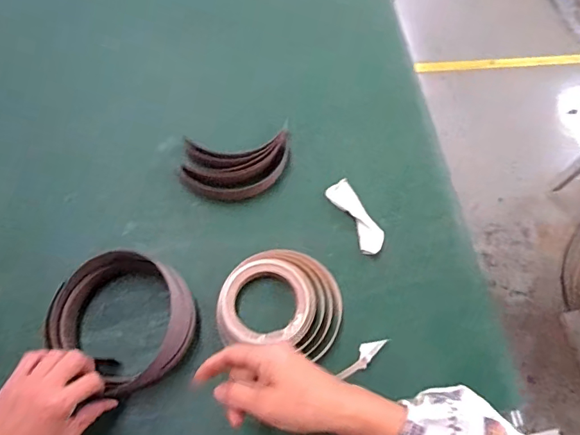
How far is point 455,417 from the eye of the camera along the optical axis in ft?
1.150

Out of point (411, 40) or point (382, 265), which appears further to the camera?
point (411, 40)

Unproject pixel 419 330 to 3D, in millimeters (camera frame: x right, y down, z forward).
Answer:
(160, 139, 543)

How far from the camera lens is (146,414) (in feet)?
1.647

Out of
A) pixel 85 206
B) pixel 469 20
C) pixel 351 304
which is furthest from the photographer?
pixel 469 20

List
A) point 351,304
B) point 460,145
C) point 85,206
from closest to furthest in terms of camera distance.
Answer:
point 351,304 < point 85,206 < point 460,145

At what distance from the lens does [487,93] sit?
76.12 inches

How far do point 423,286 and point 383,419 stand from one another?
0.241m

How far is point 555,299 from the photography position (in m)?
1.580

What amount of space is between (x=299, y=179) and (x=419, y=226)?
6.95 inches

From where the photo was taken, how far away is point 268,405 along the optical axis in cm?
36.3

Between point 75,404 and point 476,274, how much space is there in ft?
1.598

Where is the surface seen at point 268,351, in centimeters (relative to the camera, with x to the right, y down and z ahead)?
(-1.8, 11.5, 38.3)

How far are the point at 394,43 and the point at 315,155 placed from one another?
30.1cm

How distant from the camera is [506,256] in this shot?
165.0 centimetres

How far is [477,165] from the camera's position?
176.9 cm

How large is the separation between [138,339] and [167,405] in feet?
0.274

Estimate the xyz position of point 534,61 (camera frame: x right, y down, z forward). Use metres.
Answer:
(1.073, -0.684, 1.905)

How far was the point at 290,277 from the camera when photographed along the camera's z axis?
1.766 ft

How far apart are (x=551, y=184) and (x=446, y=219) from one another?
4.488 feet

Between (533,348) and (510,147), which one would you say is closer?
(533,348)

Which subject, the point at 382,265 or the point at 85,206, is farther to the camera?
the point at 85,206

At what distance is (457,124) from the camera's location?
1914 millimetres
